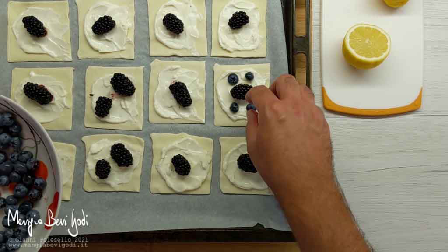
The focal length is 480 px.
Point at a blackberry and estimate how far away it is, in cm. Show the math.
Pixel: (37, 93)
Opposite edges: (23, 86), (51, 100)
Apparent span = √((51 − 23)² + (100 − 86)²) = 31 px
Real span ≈ 3.8 cm
Distance from the camera = focal length × real span ÷ apparent span = 480 × 3.8 ÷ 31 = 58.8 cm
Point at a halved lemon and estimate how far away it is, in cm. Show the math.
Pixel: (366, 46)
Opposite edges: (342, 51), (390, 40)
Apparent span = √((390 − 342)² + (51 − 40)²) = 49 px
Real span ≈ 6.0 cm
Distance from the camera = focal length × real span ÷ apparent span = 480 × 6.0 ÷ 49 = 58.8 cm
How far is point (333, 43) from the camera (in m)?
0.609
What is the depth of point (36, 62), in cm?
61.4
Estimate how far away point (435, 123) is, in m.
0.611
